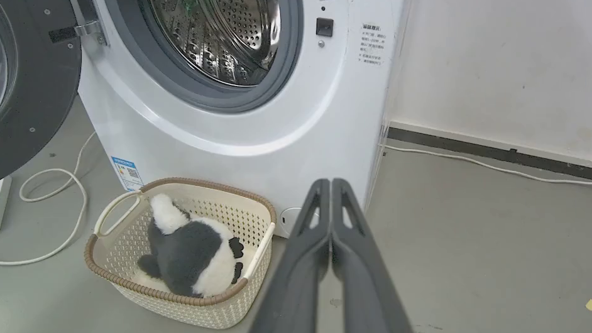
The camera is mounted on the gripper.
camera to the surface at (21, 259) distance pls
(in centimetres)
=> 70.1 cm
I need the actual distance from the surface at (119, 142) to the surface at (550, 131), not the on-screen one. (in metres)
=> 1.137 m
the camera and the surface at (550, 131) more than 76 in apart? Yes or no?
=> no
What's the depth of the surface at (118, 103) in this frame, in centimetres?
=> 62.3 cm
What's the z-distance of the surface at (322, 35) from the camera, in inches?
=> 16.1 in
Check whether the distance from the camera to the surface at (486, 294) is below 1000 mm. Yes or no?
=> yes
